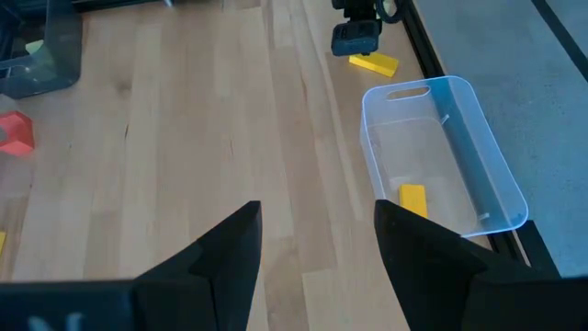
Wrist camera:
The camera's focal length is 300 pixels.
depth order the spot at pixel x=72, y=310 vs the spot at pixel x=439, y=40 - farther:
spot at pixel x=439, y=40
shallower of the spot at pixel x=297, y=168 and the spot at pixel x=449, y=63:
spot at pixel x=297, y=168
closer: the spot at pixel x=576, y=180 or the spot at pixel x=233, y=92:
spot at pixel x=233, y=92
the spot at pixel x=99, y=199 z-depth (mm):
426
